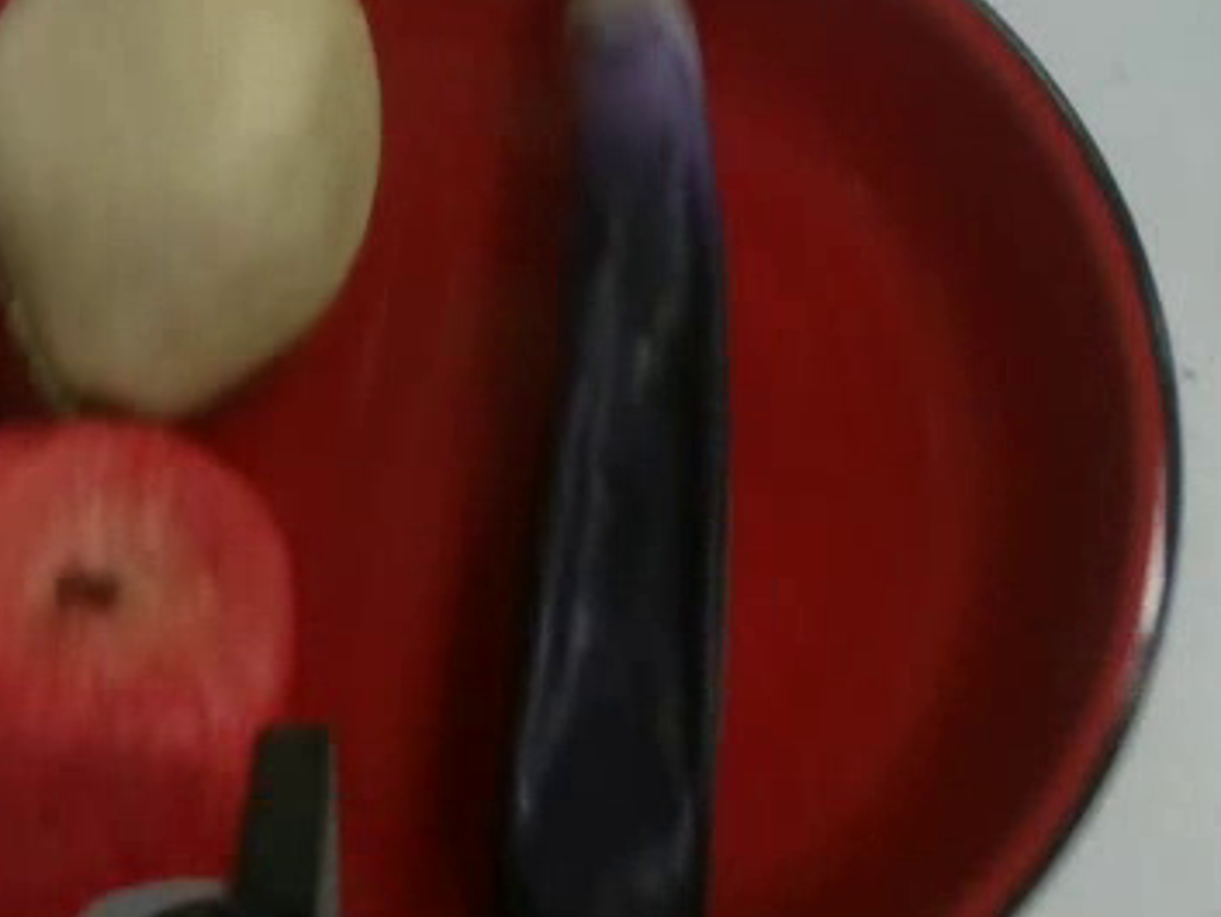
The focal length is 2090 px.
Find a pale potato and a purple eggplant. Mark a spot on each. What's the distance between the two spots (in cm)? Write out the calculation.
Pale potato: pixel (171, 143), depth ≈ 34.6 cm
Purple eggplant: pixel (624, 551), depth ≈ 34.7 cm
Difference across the image ≈ 10.1 cm
Depth difference = 34.7 - 34.6 = 0.1 cm
Straight-line distance = sqrt(difference across the image^2 + depth difference^2) = sqrt(10.1^2 + 0.1^2) = 10.1 cm
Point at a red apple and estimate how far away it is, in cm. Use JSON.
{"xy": [77, 659], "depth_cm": 31.0}
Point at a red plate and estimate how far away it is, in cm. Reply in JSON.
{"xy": [928, 382], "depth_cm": 37.5}
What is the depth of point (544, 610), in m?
0.347
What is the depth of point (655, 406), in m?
0.356
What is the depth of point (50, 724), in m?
0.308
